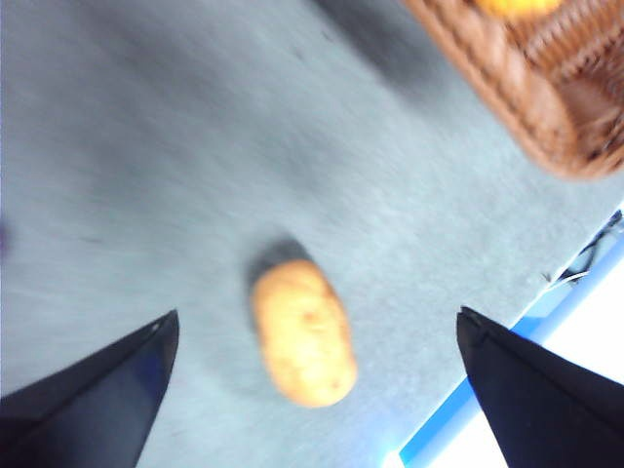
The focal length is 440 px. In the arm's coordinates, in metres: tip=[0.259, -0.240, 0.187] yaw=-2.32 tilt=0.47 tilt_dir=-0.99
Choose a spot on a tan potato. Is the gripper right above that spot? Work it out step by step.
Tan potato: pixel (299, 314)
Going straight down, the gripper lands at: (293, 301)
Offset right in the image ≈ 0.004 m
Offset up in the image ≈ -0.009 m
Image right, in the arm's axes = (cos(yaw), sin(yaw)) = (cos(-2.32), sin(-2.32)) = (-0.681, -0.732)
Image up, in the arm's axes = (-sin(yaw), cos(yaw)) = (0.732, -0.681)
Move = offset right × image right + offset up × image up = 0.004 × (-0.681, -0.732) + (-0.009) × (0.732, -0.681) = (-0.009, 0.003) m
Target = tip + move = (0.259, -0.240) + (-0.009, 0.003) = (0.250, -0.237) m
Distance to move = √((-0.009)² + 0.003²) = 0.009 m
Lined up (within 0.02 m)? 0.009 < 0.02, so yes
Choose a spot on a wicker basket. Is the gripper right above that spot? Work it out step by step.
Wicker basket: pixel (549, 72)
Going straight down, the gripper lands at: (293, 301)
Offset right in the image ≈ 0.148 m
Offset up in the image ≈ 0.132 m
Image right, in the arm's axes = (cos(yaw), sin(yaw)) = (cos(-2.32), sin(-2.32)) = (-0.681, -0.732)
Image up, in the arm's axes = (-sin(yaw), cos(yaw)) = (0.732, -0.681)
Move = offset right × image right + offset up × image up = 0.148 × (-0.681, -0.732) + 0.132 × (0.732, -0.681) = (-0.004, -0.198) m
Target = tip + move = (0.259, -0.240) + (-0.004, -0.198) = (0.255, -0.438) m
Distance to move = √((-0.004)² + (-0.198)²) = 0.198 m
Lined up (within 0.02 m)? 0.198 ≥ 0.02, so no
